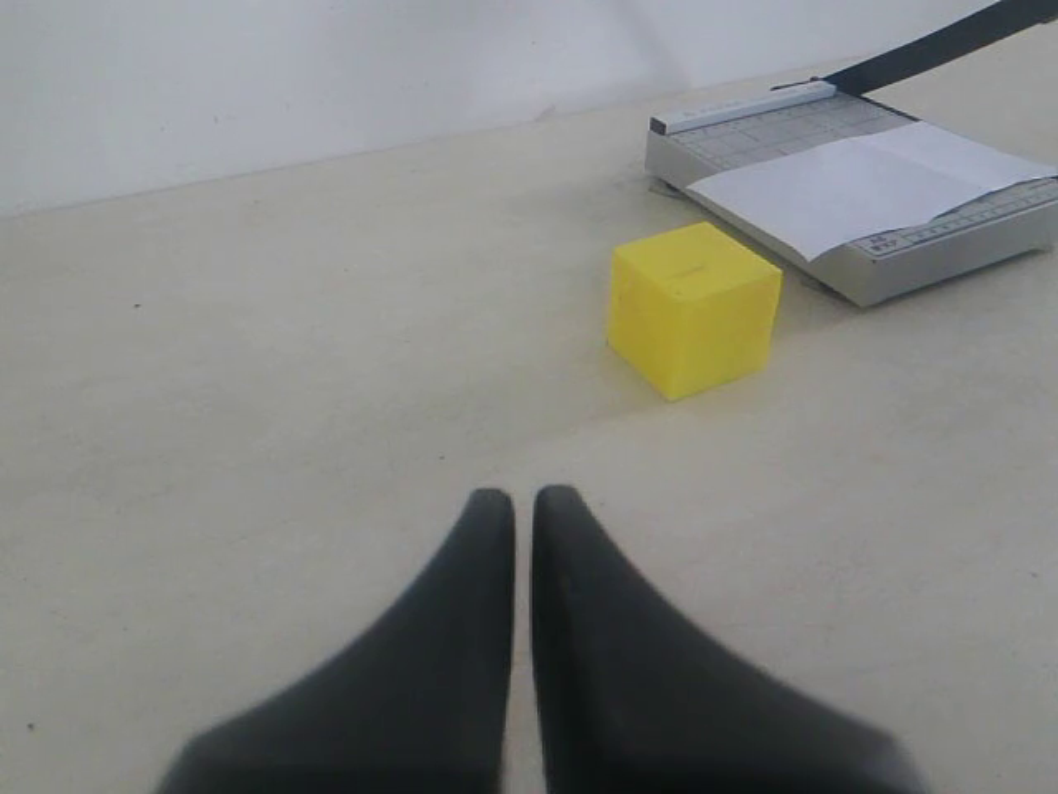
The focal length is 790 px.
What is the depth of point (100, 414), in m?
0.400
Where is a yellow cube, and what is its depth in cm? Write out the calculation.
Location: (693, 310)
Edge pixels: (607, 335), (783, 282)
Size in the image = sqrt((783 - 607)^2 + (335 - 282)^2) = 184 px
Physical size: about 9.3 cm
Distance from the camera = focal length * physical size / size in the image = 790 * 9.3 / 184 = 39.9 cm
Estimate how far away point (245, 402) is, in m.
0.406
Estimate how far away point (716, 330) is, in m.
0.385
